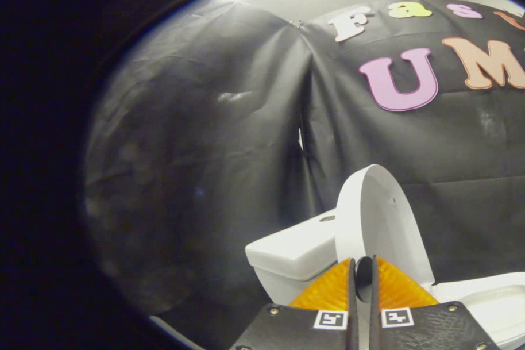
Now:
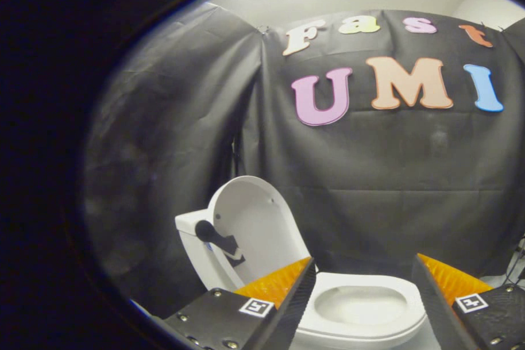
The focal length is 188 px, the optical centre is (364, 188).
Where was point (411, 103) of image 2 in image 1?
[501, 82]
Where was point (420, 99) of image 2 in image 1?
[507, 79]
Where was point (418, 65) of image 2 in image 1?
[491, 46]
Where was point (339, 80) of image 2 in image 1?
[419, 60]
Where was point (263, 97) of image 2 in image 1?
[326, 86]
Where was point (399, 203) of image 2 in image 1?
[512, 192]
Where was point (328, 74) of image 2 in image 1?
[403, 55]
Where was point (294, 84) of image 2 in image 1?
[363, 68]
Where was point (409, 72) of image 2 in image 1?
[486, 52]
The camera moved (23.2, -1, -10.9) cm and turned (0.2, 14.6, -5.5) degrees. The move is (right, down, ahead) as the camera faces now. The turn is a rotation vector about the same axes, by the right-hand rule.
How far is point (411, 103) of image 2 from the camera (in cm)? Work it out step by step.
Match in image 1: (501, 82)
Lens distortion: too large to triangulate
Depth ≈ 68.9 cm
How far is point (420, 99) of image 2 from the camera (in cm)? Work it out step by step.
Match in image 1: (507, 79)
Lens distortion: too large to triangulate
Depth ≈ 68.2 cm
